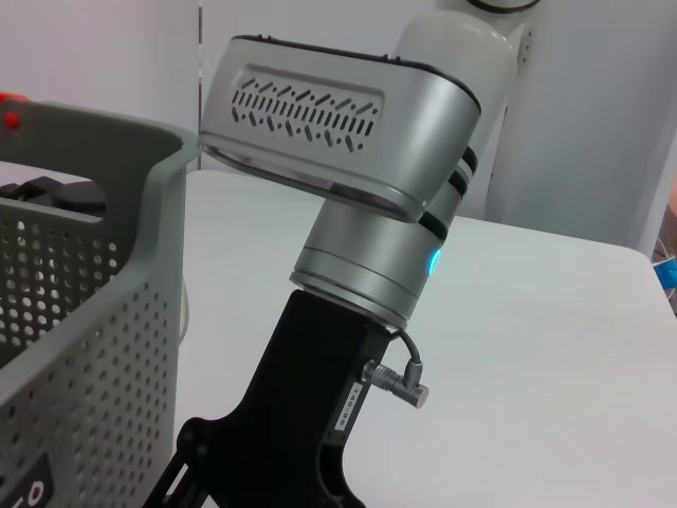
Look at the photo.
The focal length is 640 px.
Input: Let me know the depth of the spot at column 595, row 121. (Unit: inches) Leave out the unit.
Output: 33.0
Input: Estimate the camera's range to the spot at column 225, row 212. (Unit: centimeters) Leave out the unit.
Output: 76.0
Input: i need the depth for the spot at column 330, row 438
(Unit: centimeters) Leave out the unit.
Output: 24.7
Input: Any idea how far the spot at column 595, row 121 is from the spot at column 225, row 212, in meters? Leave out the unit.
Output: 0.486
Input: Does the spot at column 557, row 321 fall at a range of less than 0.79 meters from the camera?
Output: Yep
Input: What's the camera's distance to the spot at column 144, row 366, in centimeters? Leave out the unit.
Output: 30.2
